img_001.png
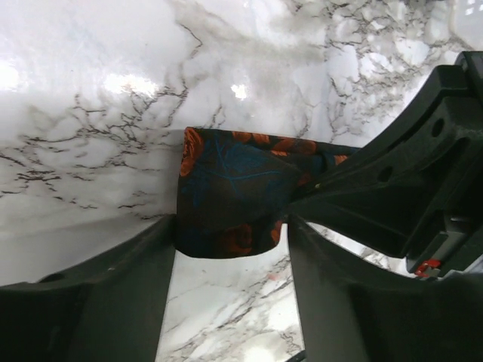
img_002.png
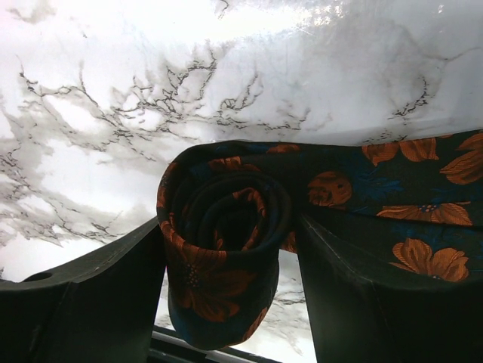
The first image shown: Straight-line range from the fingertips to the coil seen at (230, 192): 1.8 cm.
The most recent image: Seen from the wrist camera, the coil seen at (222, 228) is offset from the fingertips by 0.4 cm left.
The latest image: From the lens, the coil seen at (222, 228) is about 15.7 cm away.
